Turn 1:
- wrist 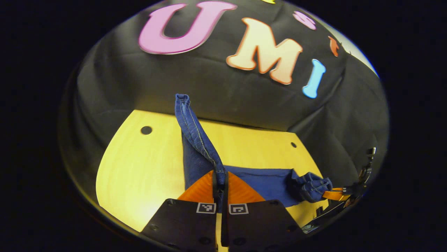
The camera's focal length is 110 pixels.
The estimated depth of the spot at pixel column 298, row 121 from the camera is seventy centimetres.
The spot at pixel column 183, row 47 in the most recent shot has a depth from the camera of twenty-seven centimetres.
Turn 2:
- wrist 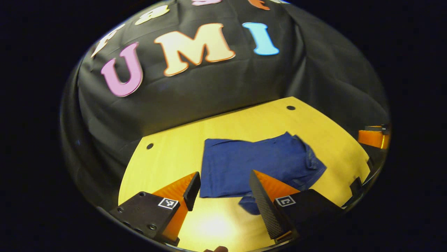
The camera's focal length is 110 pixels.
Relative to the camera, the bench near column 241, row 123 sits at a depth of fifty-six centimetres.
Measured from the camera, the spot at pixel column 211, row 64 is forty-five centimetres away.
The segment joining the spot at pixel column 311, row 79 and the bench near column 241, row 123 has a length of seventy-two centimetres.
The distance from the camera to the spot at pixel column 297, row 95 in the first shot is fifty-one centimetres.
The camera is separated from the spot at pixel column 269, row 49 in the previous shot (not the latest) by thirty-one centimetres.
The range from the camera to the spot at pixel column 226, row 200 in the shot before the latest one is eight centimetres.
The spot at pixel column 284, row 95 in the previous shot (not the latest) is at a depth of fifty centimetres.
